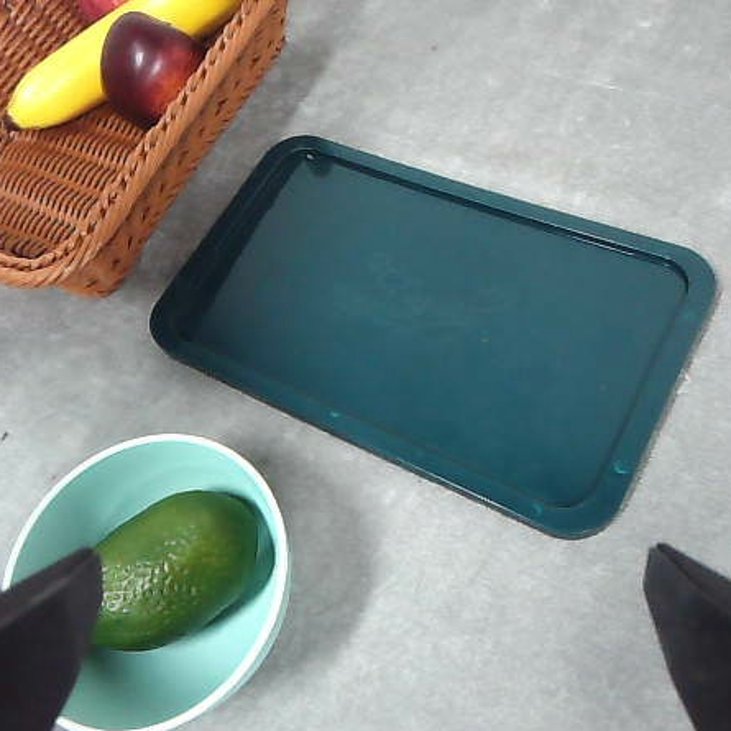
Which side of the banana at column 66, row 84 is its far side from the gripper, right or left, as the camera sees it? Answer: Left.
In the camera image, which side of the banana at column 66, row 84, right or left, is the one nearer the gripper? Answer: Right.
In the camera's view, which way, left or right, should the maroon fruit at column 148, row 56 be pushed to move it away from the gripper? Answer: Left.
